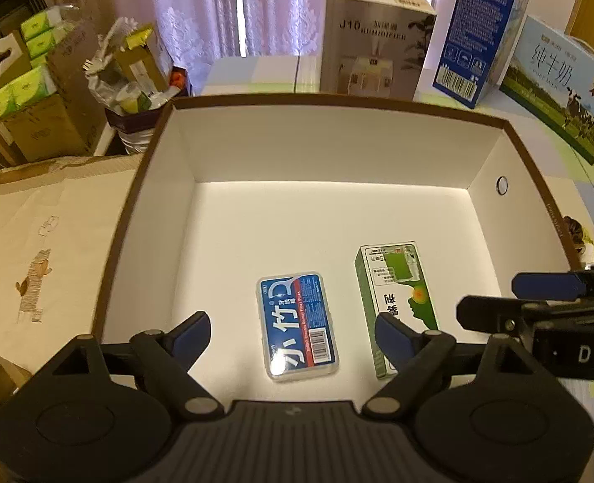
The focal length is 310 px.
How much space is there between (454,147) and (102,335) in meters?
0.348

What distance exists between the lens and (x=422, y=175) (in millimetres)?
332

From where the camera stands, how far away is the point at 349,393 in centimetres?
23.4

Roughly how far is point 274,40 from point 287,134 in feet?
4.034

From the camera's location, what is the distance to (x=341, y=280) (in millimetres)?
286

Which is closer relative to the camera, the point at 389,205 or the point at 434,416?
the point at 434,416

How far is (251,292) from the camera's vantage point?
278mm

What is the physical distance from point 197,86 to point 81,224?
3.222 feet

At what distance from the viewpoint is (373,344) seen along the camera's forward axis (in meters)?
0.248

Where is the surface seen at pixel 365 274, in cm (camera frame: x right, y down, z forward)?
(5.9, 2.8, 26.1)

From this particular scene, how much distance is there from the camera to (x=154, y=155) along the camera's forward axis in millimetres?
220

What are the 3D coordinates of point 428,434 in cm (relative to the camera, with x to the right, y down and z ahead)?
(2.6, 3.8, 4.8)

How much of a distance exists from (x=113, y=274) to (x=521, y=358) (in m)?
0.202

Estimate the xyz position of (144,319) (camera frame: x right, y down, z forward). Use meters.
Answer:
(-0.111, 0.057, 0.202)

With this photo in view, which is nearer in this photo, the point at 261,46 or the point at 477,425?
the point at 477,425

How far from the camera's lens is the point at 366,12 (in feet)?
0.906

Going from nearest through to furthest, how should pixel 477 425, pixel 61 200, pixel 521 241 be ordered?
1. pixel 477 425
2. pixel 521 241
3. pixel 61 200

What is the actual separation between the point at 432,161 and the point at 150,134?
33.13 inches

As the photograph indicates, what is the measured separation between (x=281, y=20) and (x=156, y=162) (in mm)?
1271

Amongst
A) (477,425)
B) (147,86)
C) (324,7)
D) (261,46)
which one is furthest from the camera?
(261,46)

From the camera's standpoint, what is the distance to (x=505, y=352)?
76 mm

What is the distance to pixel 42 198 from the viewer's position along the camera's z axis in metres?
0.689

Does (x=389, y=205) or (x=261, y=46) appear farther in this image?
(x=261, y=46)
